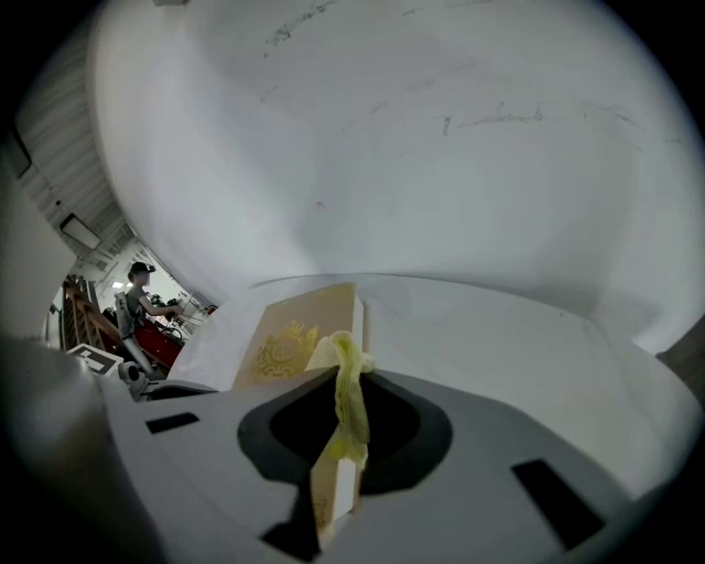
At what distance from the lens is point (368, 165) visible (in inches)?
5.55

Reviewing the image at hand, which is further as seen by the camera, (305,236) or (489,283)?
(305,236)

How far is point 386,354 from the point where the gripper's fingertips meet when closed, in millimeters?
73

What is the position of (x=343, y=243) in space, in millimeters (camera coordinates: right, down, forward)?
(-14, -58, 234)

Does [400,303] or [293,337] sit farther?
[400,303]

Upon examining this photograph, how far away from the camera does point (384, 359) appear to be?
16.0 centimetres

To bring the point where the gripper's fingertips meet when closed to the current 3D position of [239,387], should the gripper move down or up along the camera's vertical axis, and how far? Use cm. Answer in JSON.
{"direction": "down", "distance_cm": 6.6}

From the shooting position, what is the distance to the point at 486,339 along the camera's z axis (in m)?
0.129

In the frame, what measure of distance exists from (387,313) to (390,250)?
80mm

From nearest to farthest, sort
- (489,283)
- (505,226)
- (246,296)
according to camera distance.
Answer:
1. (505,226)
2. (489,283)
3. (246,296)

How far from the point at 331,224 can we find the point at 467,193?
0.162 m

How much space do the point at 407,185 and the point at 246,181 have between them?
22.9 cm

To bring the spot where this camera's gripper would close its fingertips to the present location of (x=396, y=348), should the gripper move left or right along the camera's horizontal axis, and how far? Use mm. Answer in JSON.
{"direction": "right", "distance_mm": 51}

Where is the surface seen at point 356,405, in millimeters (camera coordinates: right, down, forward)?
(2, 72, 86)

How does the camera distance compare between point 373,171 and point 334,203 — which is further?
point 334,203

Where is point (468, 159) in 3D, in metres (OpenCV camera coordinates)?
(0.096, -0.104, 0.102)

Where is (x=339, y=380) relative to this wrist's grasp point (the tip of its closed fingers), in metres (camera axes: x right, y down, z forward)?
(-0.001, 0.003, -0.017)

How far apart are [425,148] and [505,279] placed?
17.0 cm

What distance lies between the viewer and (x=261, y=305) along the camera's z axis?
1.112 ft

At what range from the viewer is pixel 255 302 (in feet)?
1.192

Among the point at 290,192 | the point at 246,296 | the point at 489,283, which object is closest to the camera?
the point at 489,283

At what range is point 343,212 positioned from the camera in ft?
0.634

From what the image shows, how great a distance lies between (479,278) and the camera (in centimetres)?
17.8

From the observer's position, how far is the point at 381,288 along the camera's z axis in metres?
0.229

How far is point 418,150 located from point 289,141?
0.135 m

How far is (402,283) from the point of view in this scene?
0.219 meters

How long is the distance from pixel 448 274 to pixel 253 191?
0.998ft
